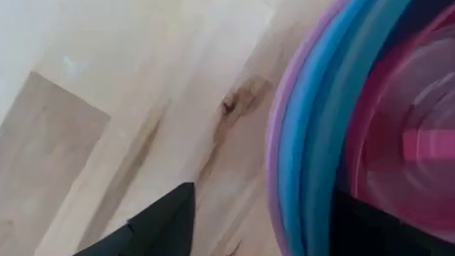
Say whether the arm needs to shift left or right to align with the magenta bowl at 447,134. Hmm, right.
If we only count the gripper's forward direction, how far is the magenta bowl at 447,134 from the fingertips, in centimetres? It's 3.5 cm.
